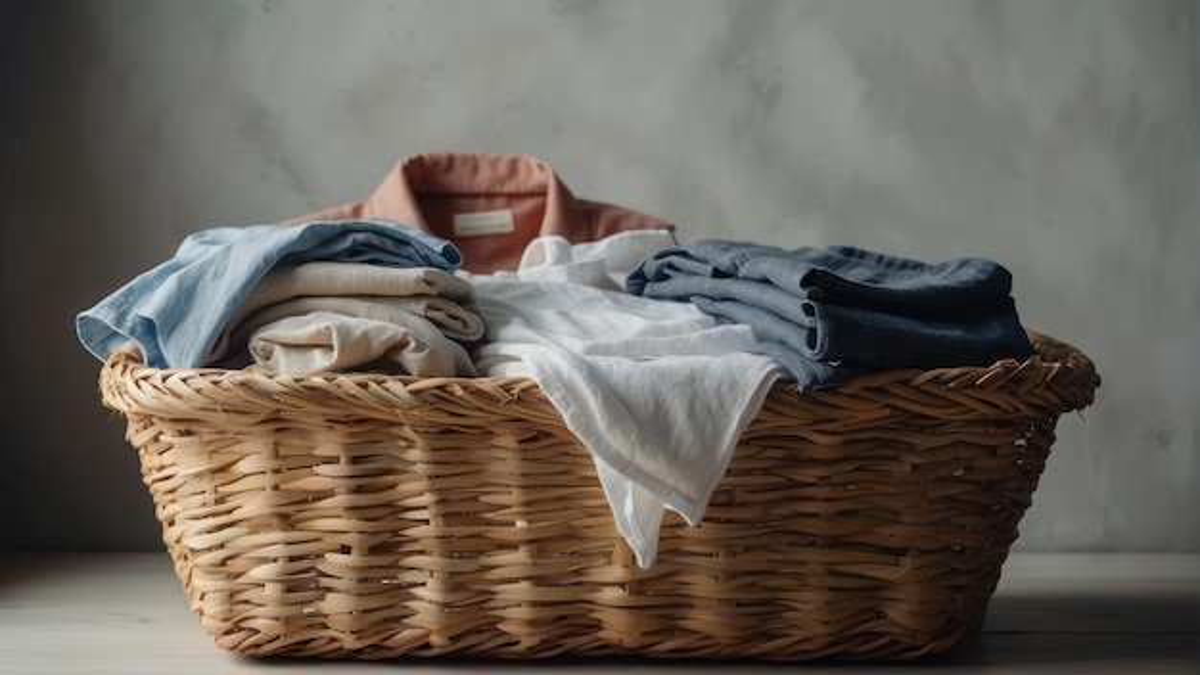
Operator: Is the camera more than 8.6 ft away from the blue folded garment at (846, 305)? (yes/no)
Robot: No
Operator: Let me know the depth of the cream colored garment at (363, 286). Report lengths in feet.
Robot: Approximately 4.9 ft
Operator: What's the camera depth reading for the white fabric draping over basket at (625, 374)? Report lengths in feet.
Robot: Approximately 4.7 ft
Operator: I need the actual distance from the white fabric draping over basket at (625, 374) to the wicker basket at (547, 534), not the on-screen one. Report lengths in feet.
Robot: Approximately 0.4 ft
